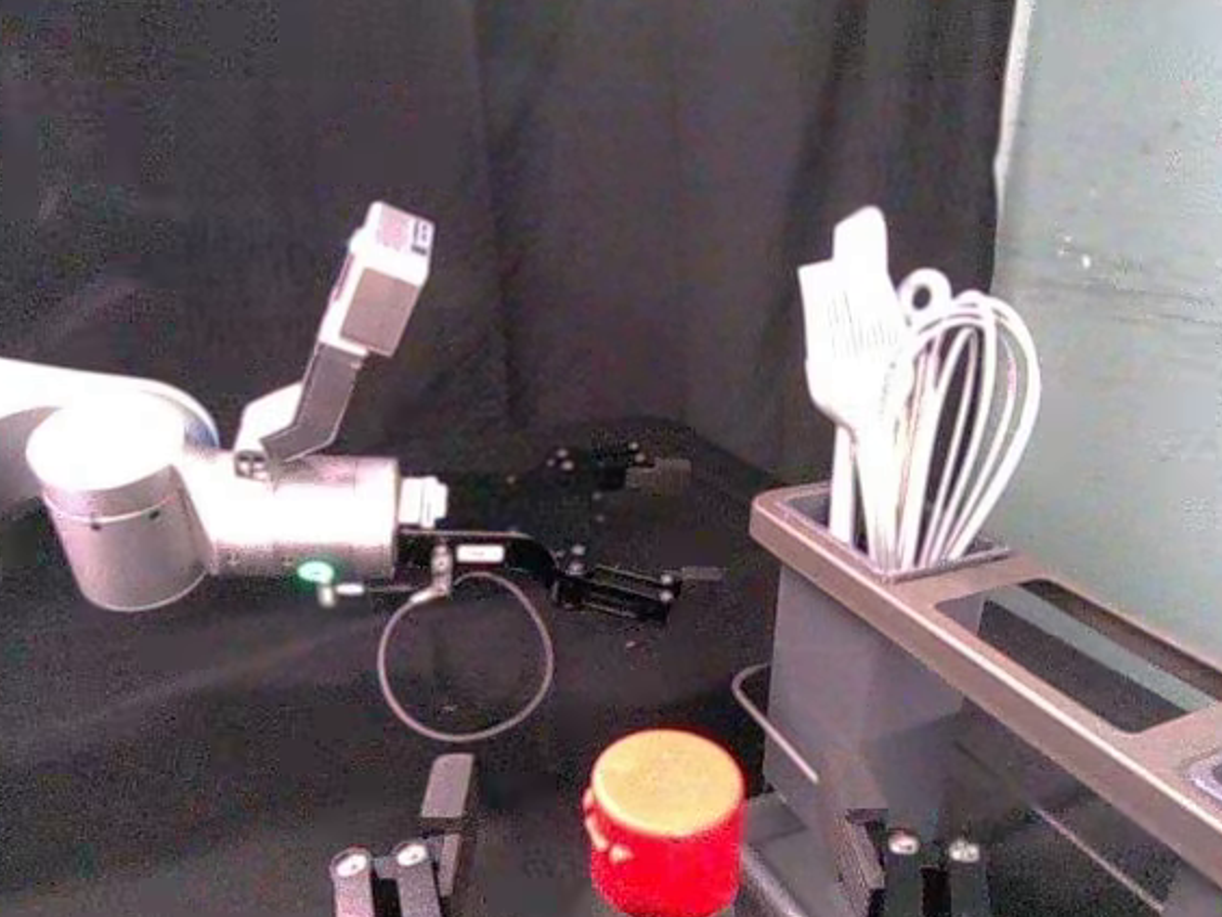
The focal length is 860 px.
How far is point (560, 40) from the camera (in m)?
0.737
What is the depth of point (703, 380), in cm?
91.2
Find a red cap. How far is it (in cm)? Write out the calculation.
Pixel: (666, 796)
Endpoints: (586, 828), (742, 828)
Span in the image = 742 - 586 = 156 px
Real span ≈ 2.9 cm
Depth = focal length · real span / span in the image = 860 · 2.9 / 156 = 16.0 cm
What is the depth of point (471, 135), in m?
0.740
